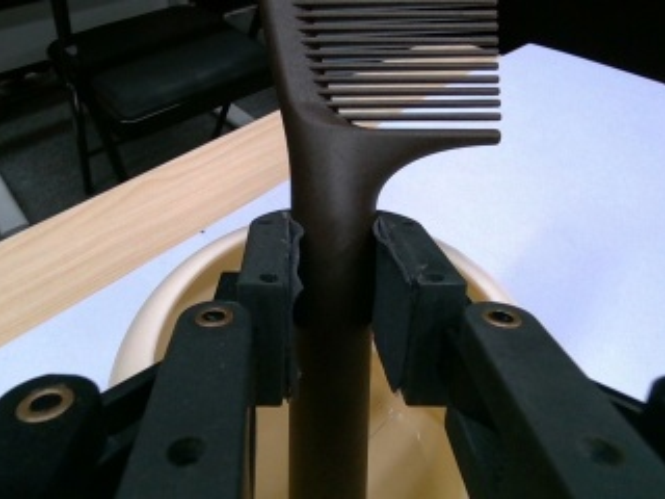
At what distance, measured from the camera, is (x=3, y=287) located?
245mm

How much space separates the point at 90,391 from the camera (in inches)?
2.36

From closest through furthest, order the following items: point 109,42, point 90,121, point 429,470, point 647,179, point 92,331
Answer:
point 429,470, point 92,331, point 647,179, point 109,42, point 90,121

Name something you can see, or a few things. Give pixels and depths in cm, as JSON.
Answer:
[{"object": "dark brown plastic comb", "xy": [339, 156], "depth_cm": 9.8}]

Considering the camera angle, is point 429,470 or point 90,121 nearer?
point 429,470

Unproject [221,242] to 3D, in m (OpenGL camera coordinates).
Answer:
(-0.028, 0.002, -0.113)

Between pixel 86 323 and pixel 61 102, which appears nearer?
pixel 86 323

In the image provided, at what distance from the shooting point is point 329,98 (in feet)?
0.337

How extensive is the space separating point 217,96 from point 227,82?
0.035m

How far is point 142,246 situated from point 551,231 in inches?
9.70

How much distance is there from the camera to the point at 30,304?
239mm

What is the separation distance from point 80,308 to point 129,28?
38.53 inches

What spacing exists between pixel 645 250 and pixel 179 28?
3.330ft

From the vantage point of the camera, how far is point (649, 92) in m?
0.399

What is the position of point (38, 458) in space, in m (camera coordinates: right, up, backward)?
(-0.034, -0.024, -0.049)

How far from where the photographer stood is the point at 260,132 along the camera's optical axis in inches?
14.26

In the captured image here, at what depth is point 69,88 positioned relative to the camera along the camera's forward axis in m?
0.812

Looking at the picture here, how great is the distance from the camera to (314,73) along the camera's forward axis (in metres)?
0.103
